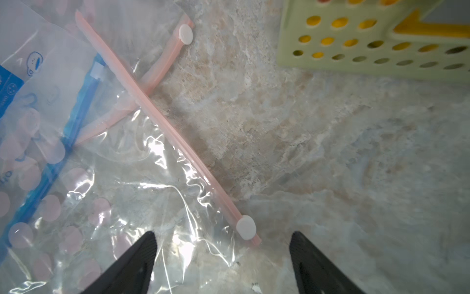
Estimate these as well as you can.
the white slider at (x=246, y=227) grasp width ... 17 mm
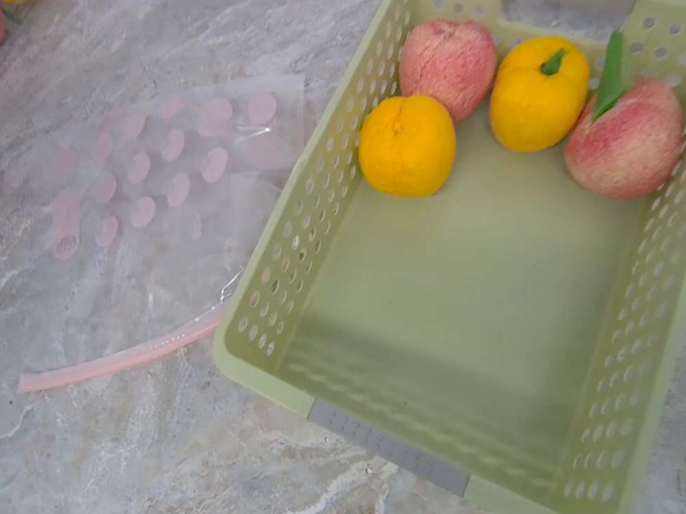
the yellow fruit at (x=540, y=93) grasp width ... 60 mm
